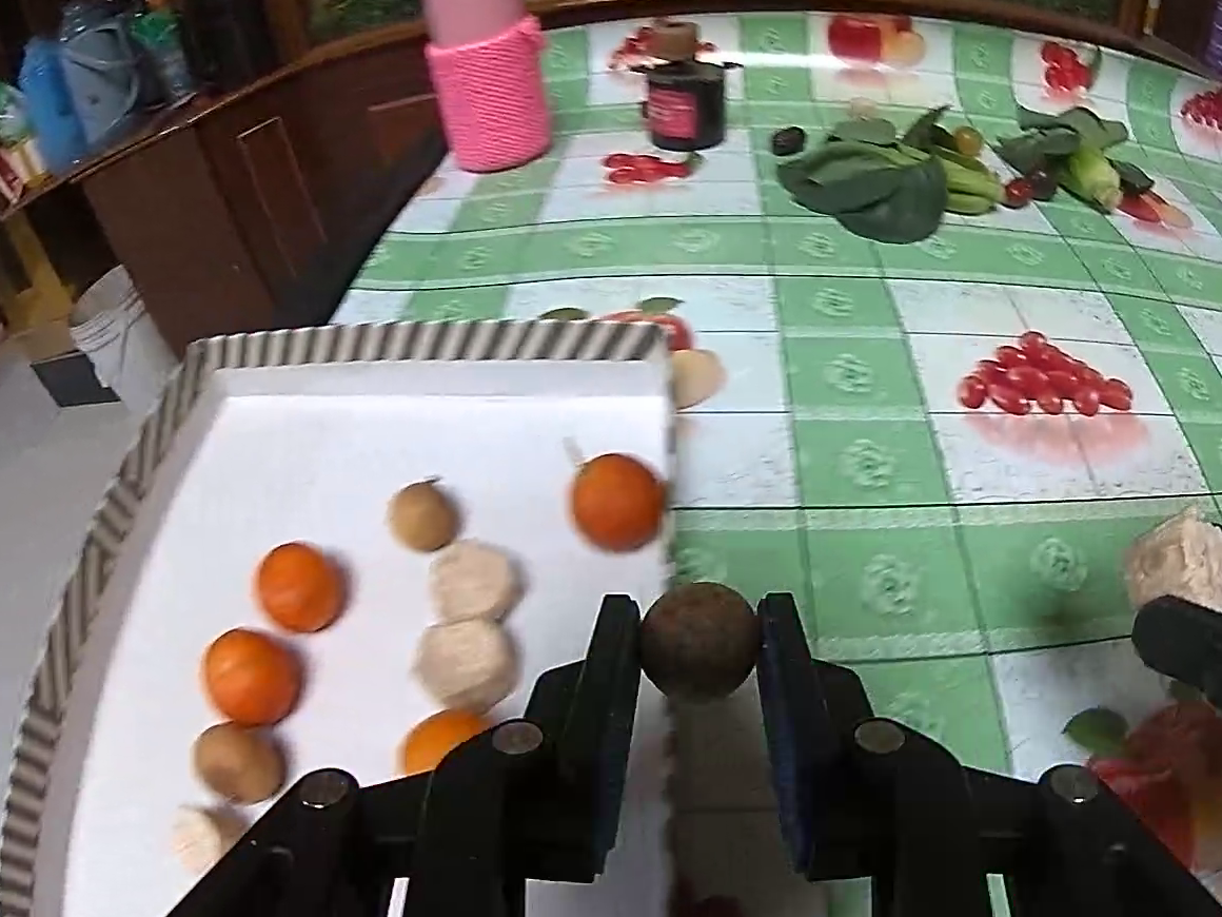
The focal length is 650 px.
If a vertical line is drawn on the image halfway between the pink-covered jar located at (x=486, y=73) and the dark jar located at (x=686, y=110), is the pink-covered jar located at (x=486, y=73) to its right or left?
left
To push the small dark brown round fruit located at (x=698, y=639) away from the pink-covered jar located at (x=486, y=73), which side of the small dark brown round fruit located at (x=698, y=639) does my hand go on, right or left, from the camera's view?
left
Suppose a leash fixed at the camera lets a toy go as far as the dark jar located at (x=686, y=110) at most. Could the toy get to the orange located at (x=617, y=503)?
yes
